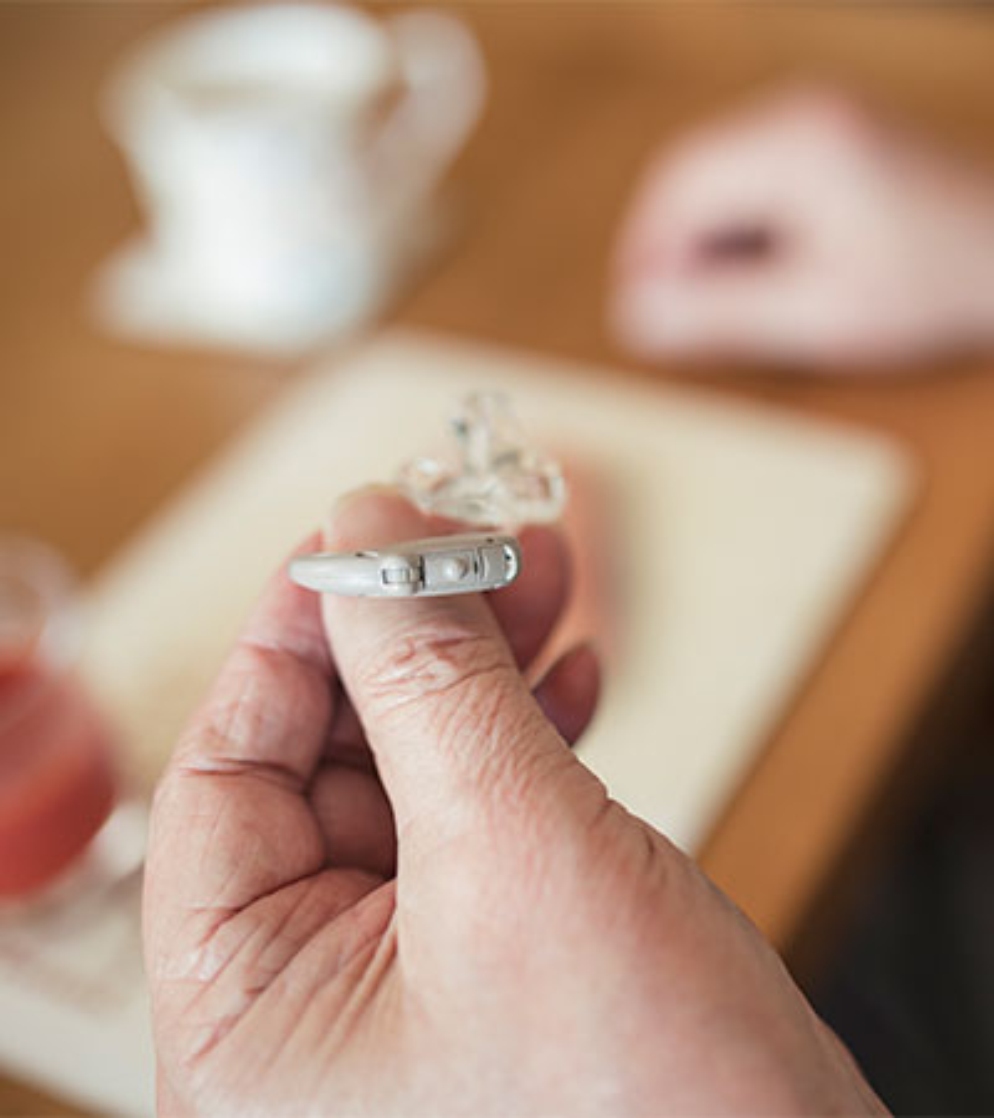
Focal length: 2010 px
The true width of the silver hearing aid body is 0.007m.
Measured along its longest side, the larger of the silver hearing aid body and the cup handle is the cup handle.
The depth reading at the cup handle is 0.565m.
